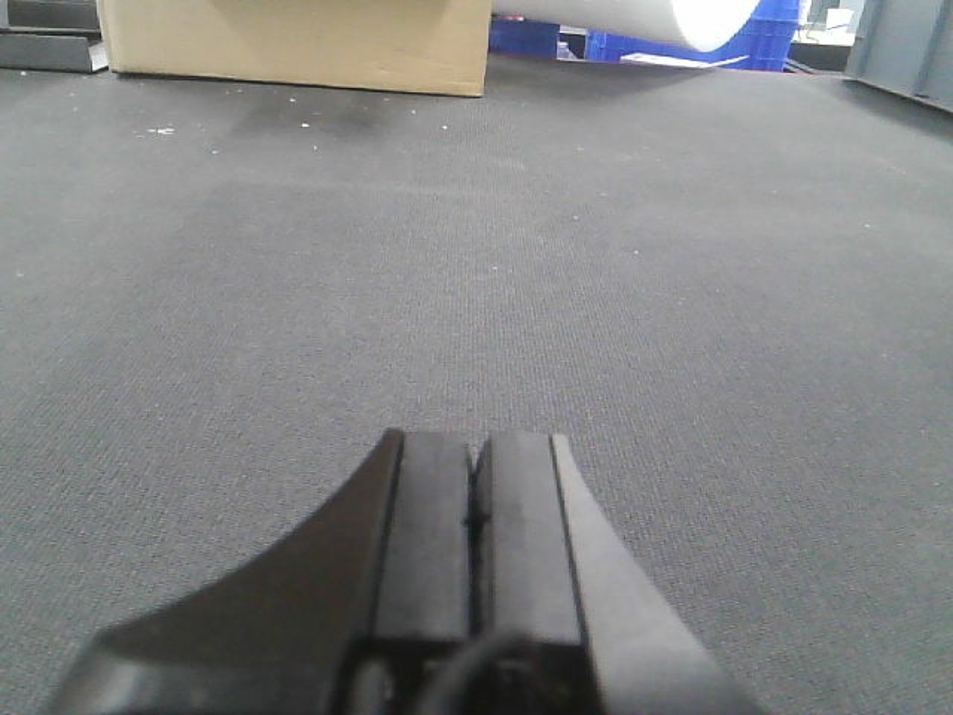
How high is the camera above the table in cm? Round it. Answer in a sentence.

It's 21 centimetres up.

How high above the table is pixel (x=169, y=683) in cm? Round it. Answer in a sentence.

It's 15 centimetres up.

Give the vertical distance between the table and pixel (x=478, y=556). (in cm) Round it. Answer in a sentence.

It's 14 centimetres up.

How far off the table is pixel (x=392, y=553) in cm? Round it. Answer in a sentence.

It's 14 centimetres up.

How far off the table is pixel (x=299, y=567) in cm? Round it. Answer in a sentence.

Its height is 14 centimetres.

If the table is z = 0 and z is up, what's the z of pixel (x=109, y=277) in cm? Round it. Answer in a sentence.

It's 0 centimetres up.

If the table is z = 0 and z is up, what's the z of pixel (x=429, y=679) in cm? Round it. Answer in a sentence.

Its height is 14 centimetres.

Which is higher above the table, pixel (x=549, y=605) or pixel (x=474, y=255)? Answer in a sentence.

It's pixel (x=549, y=605).

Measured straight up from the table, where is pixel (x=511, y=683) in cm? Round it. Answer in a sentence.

It's 14 centimetres up.

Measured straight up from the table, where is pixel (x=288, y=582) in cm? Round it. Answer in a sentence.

It's 14 centimetres up.

